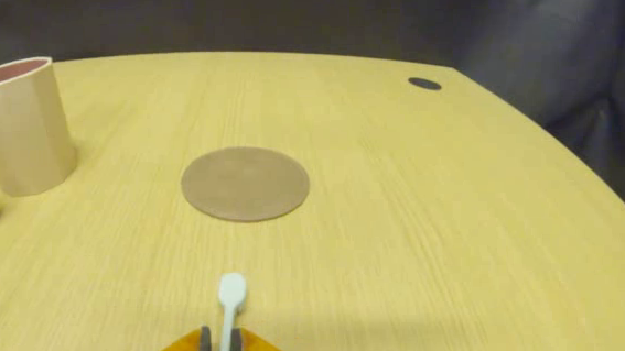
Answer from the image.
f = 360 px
<question>Pick the farther one: the coaster @ (245, 184) or the white toothbrush @ (229, 308). Answer in a sentence.</question>
<answer>When the coaster @ (245, 184) and the white toothbrush @ (229, 308) are compared by camera distance, the farther is the coaster.</answer>
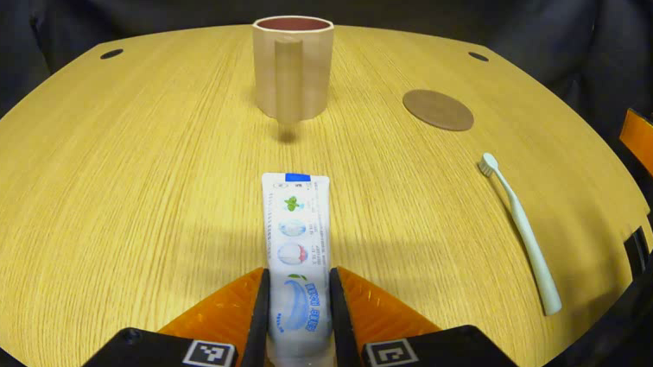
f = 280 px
<question>Pick the farther one: the round brown coaster @ (438, 110) or the wooden desktop @ (115, 191). Answer in a sentence.</question>
<answer>When the round brown coaster @ (438, 110) and the wooden desktop @ (115, 191) are compared by camera distance, the farther is the round brown coaster.</answer>
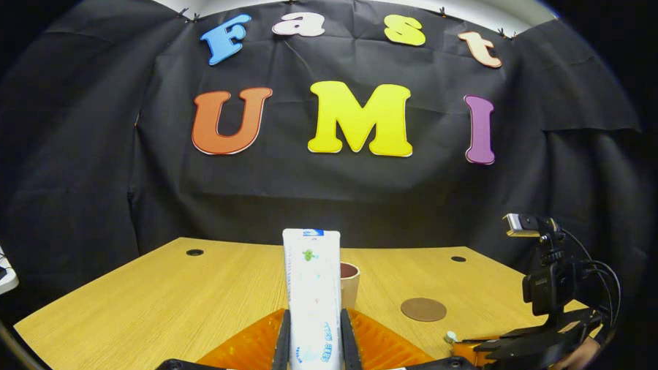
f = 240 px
<question>Pick the farther one: the white toothpaste tube @ (311, 313) or the wooden desktop @ (159, 306). Answer in a sentence.</question>
<answer>When the white toothpaste tube @ (311, 313) and the wooden desktop @ (159, 306) are compared by camera distance, the farther is the wooden desktop.</answer>
